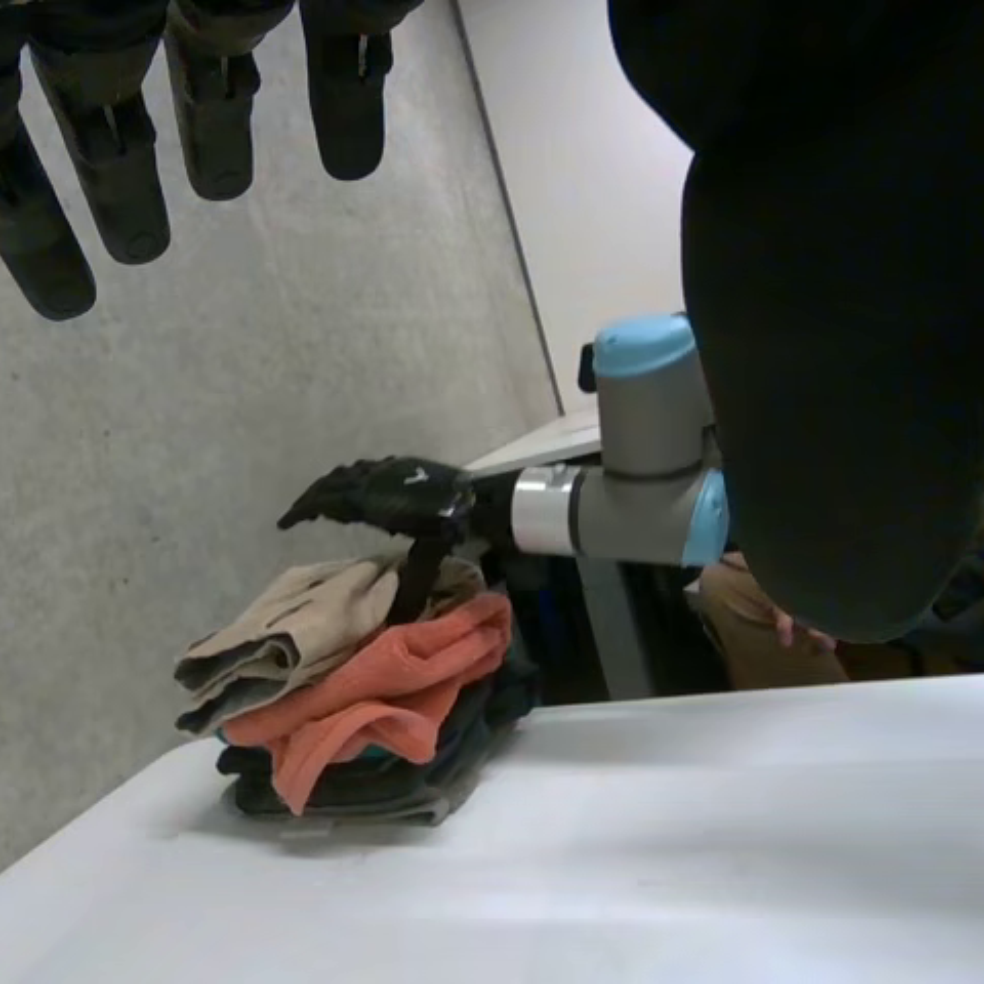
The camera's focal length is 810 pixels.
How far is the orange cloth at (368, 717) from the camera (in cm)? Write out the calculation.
Physical size ≈ 20.9 cm
Edge pixels: (275, 772), (509, 636)
Apparent size = √((509 − 275)² + (772 − 636)²) = 271 px
Depth = focal length × physical size / apparent size = 810 × 20.9 / 271 = 62.5 cm
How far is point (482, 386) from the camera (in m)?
2.137
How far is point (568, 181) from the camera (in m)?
2.504
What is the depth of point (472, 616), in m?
0.614
